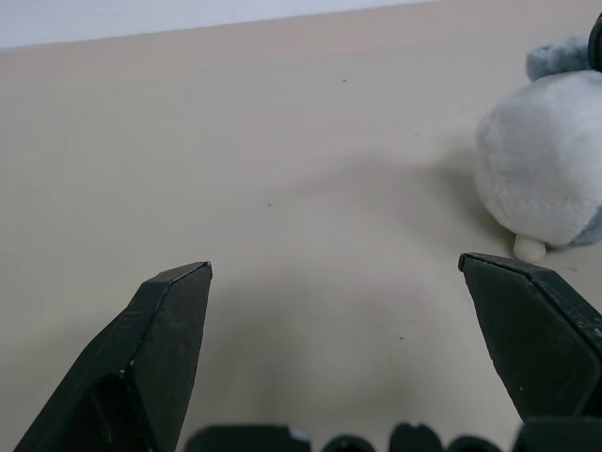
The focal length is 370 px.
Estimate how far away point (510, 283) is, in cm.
8.2
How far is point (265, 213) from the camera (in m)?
0.20
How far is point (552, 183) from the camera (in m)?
0.15
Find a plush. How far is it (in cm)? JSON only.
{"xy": [546, 160], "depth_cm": 14.7}
